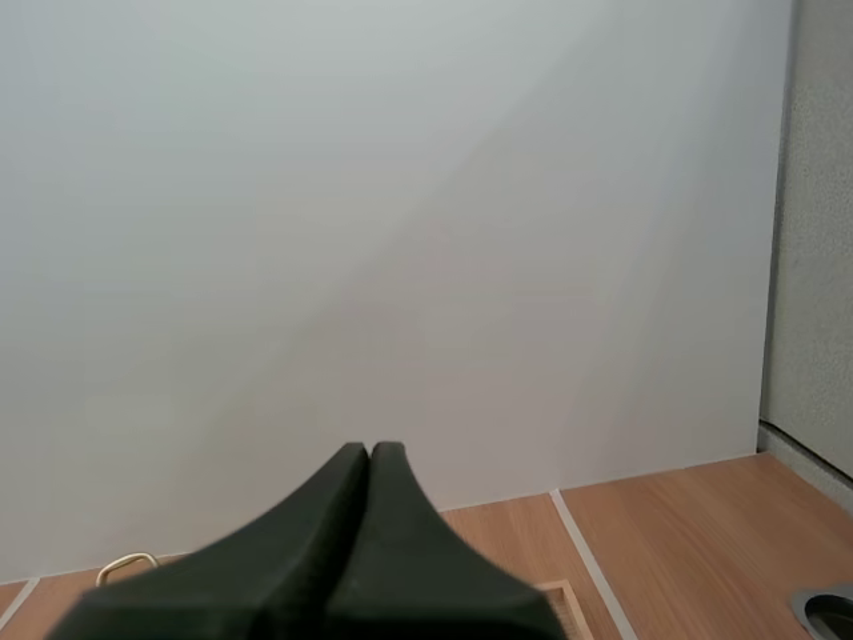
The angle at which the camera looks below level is 18 deg.
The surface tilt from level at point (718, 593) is 0 deg.
